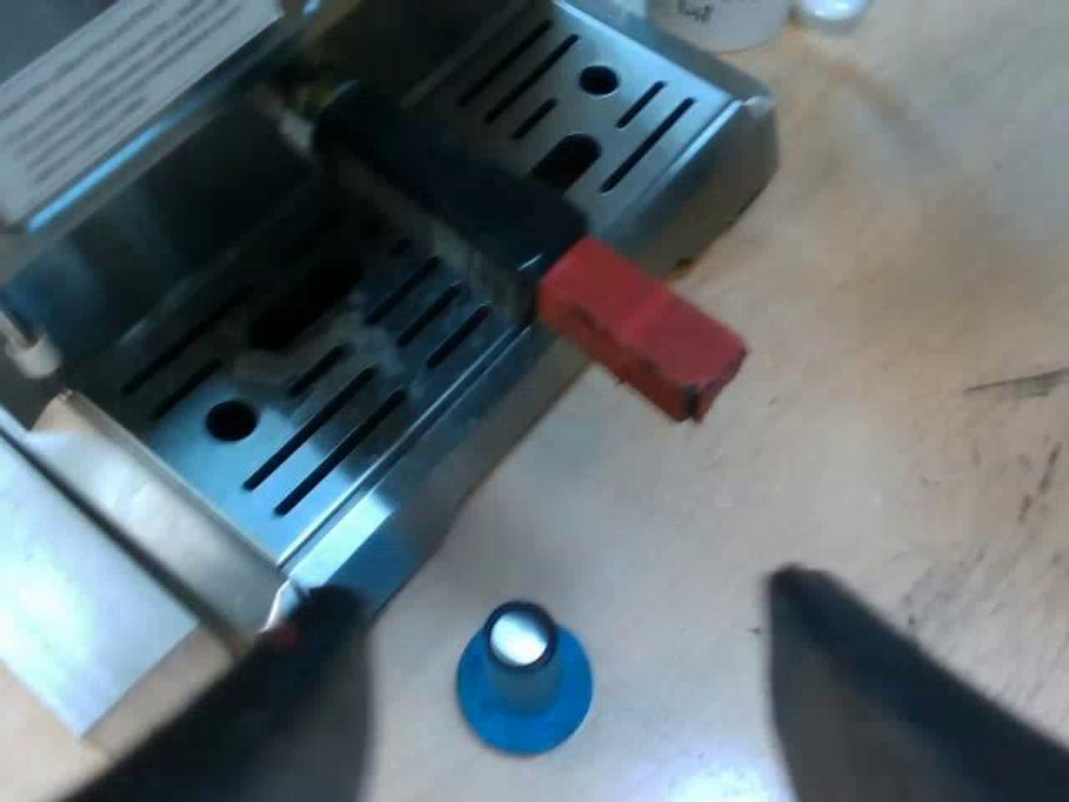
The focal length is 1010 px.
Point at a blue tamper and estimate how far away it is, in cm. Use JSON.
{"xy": [525, 680], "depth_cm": 32.2}
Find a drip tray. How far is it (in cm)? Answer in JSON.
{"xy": [331, 388], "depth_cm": 37.6}
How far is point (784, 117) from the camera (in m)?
0.52
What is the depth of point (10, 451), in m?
0.37
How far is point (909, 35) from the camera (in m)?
0.54
